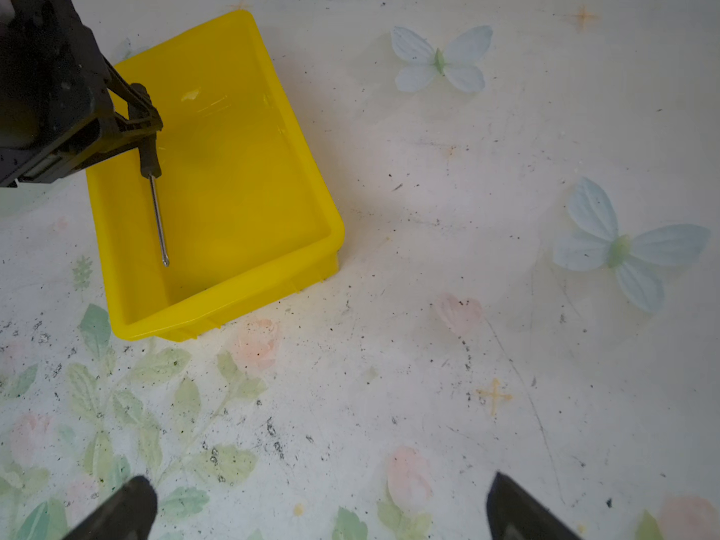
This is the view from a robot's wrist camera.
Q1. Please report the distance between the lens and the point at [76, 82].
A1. Approximately 16.7 cm

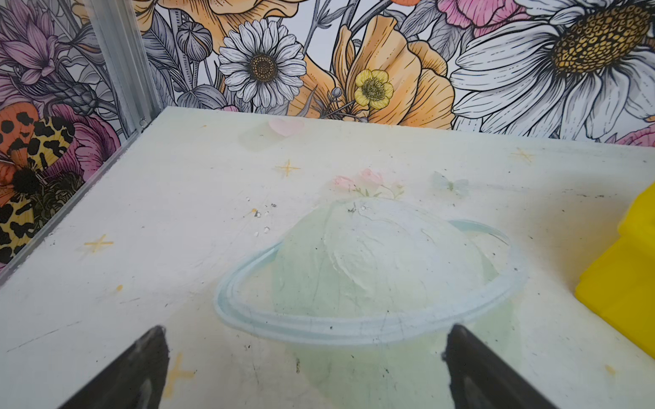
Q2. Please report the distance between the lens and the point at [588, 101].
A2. Approximately 43.6 cm

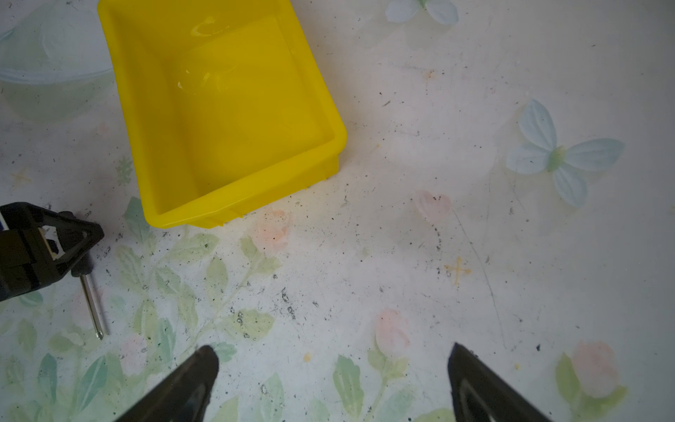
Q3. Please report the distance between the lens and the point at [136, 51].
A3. Approximately 25.1 cm

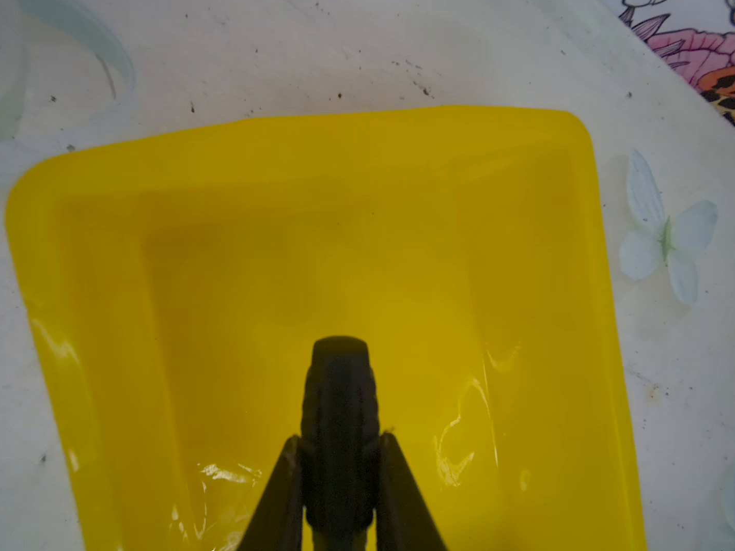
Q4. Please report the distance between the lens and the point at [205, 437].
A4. Approximately 15.1 cm

